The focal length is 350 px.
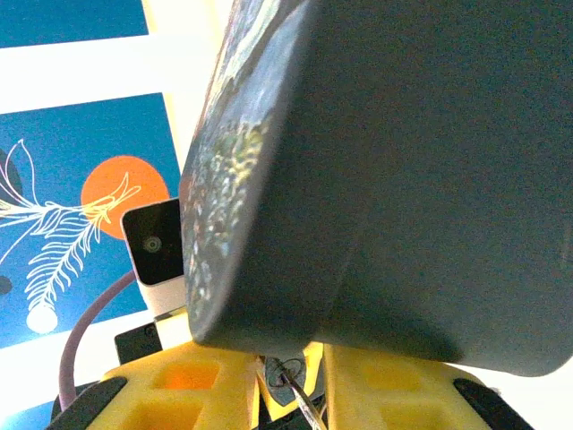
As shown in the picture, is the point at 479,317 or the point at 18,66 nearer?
the point at 479,317

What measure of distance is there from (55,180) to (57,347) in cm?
31.7

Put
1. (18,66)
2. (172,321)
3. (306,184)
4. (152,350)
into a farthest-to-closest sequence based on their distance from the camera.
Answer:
(18,66), (152,350), (172,321), (306,184)

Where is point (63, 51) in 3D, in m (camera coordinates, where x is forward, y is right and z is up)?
(0.628, -0.400, 0.295)

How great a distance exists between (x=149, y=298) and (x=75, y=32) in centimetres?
66.2

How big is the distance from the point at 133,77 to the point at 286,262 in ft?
2.36

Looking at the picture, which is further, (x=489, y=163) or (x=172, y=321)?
(x=172, y=321)

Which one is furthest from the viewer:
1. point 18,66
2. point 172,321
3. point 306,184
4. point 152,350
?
point 18,66

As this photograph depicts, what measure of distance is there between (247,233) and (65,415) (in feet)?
0.13

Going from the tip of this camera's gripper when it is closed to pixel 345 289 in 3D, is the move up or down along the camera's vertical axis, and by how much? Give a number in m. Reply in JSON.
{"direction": "up", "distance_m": 0.021}

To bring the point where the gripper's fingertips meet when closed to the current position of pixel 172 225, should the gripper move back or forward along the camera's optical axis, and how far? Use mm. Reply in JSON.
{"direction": "forward", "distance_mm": 94}

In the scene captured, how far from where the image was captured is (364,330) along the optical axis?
0.213ft

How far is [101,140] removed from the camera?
2.150ft

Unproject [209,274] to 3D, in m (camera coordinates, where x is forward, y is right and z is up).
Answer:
(0.063, -0.014, -0.011)

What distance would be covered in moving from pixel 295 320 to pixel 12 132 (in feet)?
2.48

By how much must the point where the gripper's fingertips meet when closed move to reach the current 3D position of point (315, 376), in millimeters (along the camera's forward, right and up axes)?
(36, 10, -26)

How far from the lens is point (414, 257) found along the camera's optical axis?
0.197 feet

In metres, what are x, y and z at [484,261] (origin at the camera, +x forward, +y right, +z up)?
(0.063, 0.036, -0.008)

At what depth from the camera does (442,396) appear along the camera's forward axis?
0.195ft

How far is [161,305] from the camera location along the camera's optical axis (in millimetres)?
177

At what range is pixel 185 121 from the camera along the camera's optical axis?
69.1 cm

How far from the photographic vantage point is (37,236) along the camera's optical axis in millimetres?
640

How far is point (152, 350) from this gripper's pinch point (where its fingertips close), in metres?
0.10

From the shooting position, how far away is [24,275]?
64.0 centimetres

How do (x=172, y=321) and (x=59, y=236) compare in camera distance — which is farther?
(x=59, y=236)

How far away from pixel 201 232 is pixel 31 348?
0.78 metres

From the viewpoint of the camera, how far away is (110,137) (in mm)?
659
